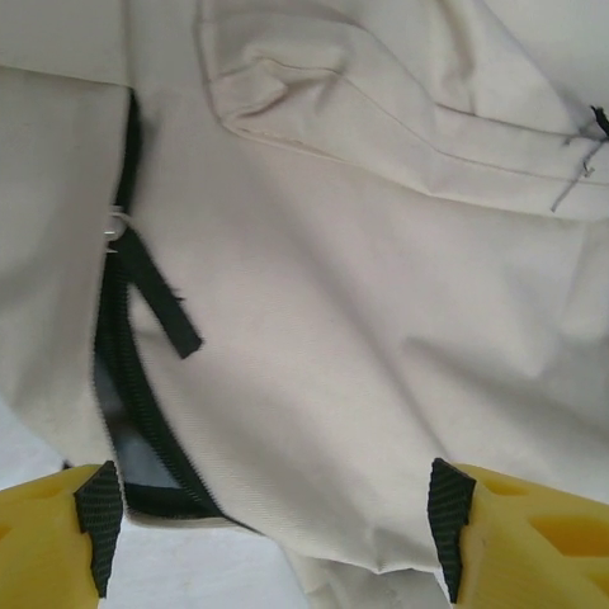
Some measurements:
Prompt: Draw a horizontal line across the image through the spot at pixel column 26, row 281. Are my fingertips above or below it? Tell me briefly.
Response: In the image, the fingertips are below the spot at pixel column 26, row 281.

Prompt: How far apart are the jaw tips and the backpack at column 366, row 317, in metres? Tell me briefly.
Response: 0.126 metres in a straight line.

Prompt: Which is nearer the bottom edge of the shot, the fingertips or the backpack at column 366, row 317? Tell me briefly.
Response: The fingertips are nearer the bottom of the shot than the backpack at column 366, row 317.

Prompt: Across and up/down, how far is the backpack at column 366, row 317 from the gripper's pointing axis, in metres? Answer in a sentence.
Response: Move the gripper 0.039 metres right and 0.027 metres down.

